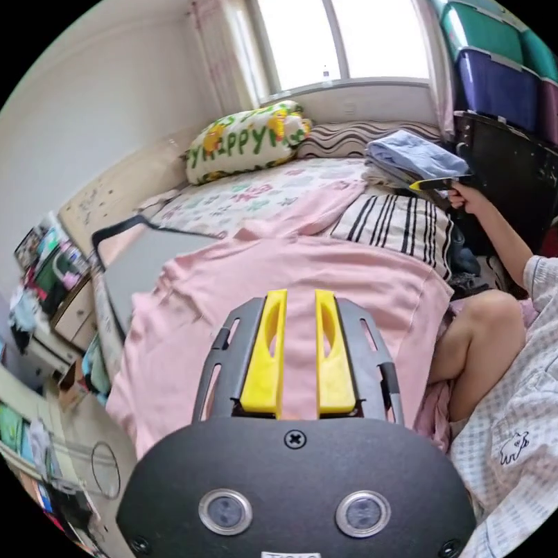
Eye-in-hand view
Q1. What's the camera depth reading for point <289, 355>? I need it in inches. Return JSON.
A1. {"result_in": 12.4}

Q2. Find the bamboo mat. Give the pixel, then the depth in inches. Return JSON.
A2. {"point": null, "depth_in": null}

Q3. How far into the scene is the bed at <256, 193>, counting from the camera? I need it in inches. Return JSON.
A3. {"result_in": 38.0}

